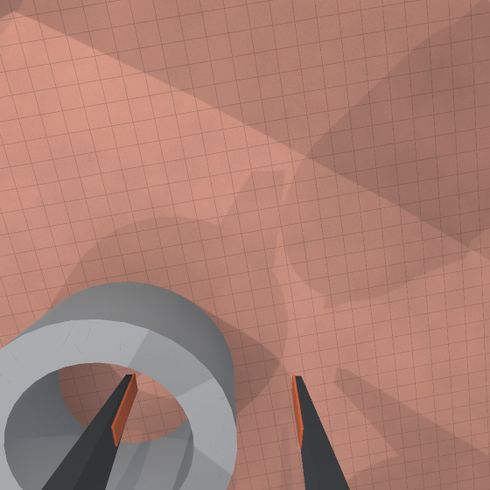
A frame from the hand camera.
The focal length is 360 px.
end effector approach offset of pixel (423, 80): 0.07 metres.
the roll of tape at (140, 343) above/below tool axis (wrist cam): 0.03 metres up.
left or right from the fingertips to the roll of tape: Left.
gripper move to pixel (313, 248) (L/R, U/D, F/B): 0.05 metres to the right, 0.04 metres up, 0.05 metres forward.
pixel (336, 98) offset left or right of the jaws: 0.06 metres to the right.
